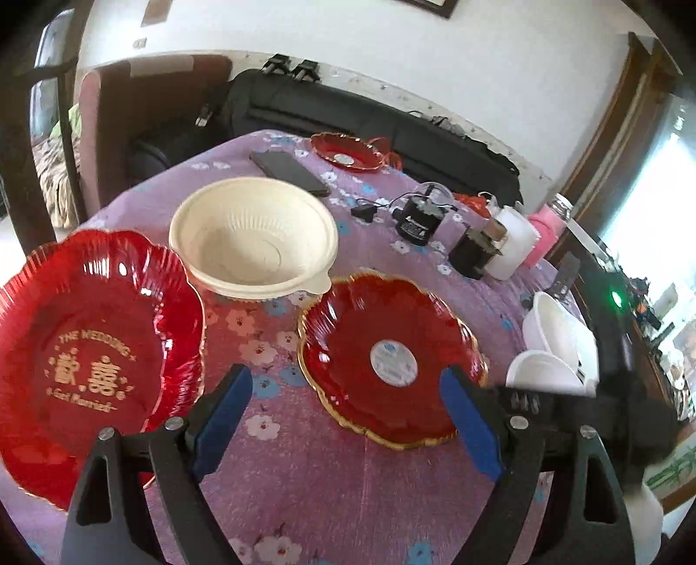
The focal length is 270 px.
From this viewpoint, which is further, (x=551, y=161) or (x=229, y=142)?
(x=551, y=161)

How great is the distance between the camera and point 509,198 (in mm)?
1262

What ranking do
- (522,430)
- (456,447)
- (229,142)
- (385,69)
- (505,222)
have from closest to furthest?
(522,430) < (456,447) < (505,222) < (229,142) < (385,69)

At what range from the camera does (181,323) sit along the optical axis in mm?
145

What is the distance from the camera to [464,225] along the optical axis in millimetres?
503

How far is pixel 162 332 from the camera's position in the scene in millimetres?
154

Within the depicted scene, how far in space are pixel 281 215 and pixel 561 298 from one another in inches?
18.19

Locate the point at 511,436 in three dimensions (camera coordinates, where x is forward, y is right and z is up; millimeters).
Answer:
(61, 51, -47)

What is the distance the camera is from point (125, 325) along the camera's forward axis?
5.77 inches

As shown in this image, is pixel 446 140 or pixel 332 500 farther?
pixel 446 140

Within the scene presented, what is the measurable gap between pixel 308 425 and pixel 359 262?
190mm

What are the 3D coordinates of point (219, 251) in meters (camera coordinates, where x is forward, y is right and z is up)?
(0.238, -0.124, 0.031)

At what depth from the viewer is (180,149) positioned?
0.92 metres

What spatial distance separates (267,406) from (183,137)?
1.32 meters

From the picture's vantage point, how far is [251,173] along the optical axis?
1.204 ft

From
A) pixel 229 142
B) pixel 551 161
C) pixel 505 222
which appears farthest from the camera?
pixel 551 161

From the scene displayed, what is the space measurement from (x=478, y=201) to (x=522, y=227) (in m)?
0.77

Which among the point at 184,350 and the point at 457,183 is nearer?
the point at 184,350

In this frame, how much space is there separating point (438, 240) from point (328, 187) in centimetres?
19.6

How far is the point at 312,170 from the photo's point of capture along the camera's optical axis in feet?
1.45

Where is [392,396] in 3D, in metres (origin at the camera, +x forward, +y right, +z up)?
(0.190, 0.034, -0.087)

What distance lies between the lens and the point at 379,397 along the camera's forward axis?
18.7cm

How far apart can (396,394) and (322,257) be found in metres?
0.12
